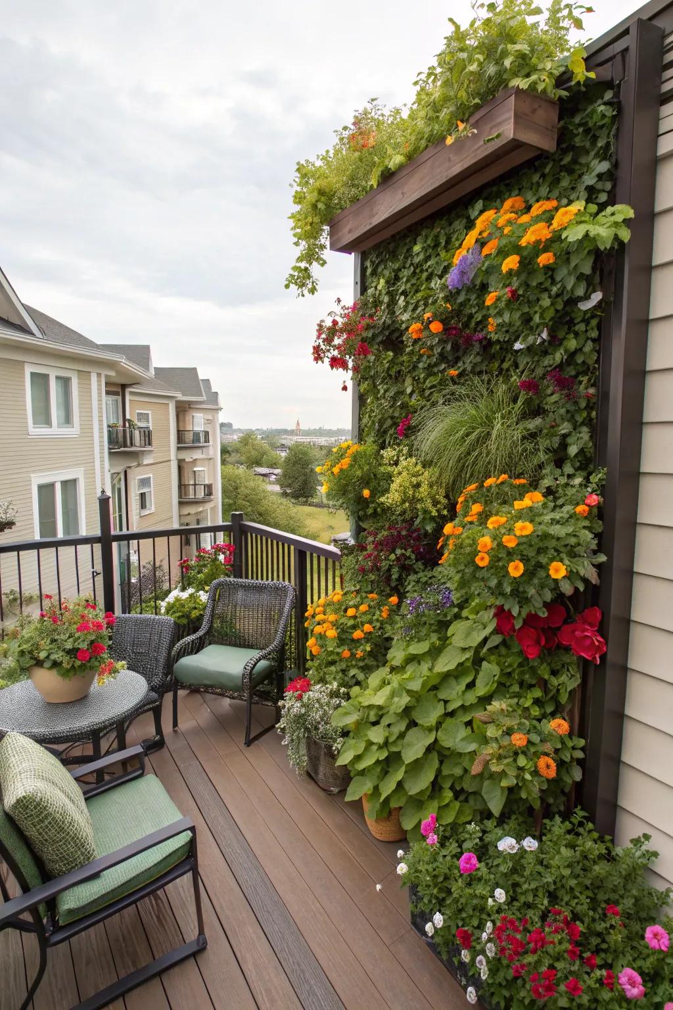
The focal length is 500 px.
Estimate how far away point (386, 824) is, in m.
2.053
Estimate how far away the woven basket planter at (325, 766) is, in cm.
233.8
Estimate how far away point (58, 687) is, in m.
2.250
